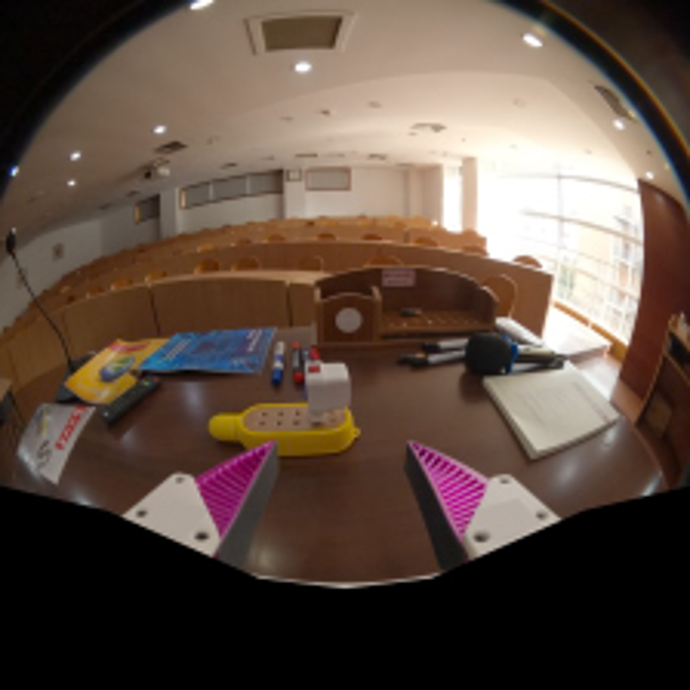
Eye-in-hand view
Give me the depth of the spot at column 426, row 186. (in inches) 237.9
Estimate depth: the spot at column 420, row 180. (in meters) 6.103
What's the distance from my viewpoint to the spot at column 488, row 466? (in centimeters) 26.4
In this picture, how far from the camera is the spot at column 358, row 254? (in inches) 112.8
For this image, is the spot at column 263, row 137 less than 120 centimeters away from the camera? No.
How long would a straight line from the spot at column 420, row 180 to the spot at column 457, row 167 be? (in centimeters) 123.1
